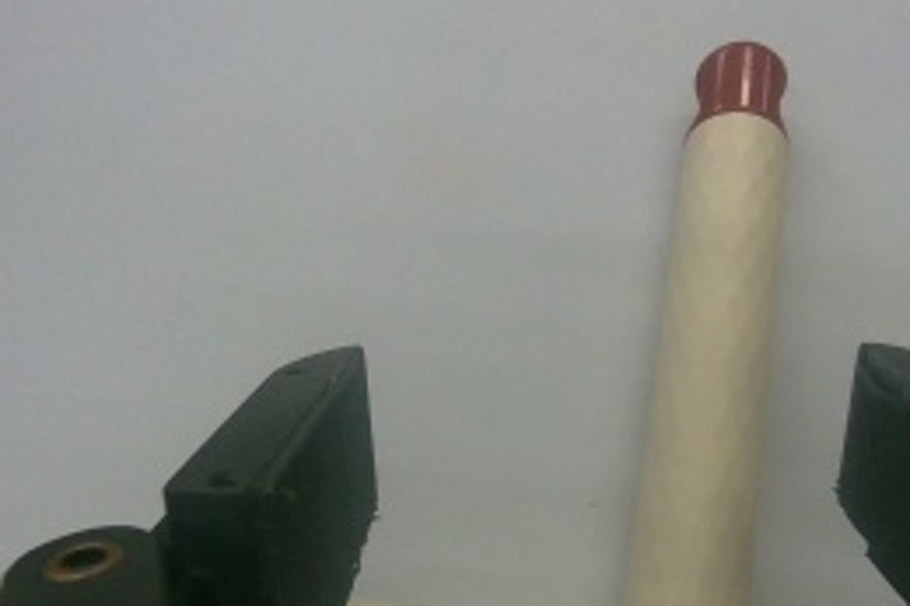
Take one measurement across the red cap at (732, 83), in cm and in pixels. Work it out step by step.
Actual span ≈ 2.2 cm
Endpoints: (694, 82), (785, 86)
Apparent span = √((785 − 694)² + (86 − 82)²) = 91 px
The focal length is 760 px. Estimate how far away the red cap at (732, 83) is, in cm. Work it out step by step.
Distance = focal length × actual span ÷ apparent span = 760 × 2.2 ÷ 91 = 18.4 cm
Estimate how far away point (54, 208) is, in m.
0.200
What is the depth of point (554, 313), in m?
0.170
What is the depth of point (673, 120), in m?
0.199
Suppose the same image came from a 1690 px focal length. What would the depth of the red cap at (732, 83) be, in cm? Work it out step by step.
Distance = focal length × actual span ÷ apparent span = 1690 × 2.2 ÷ 91 = 40.9 cm
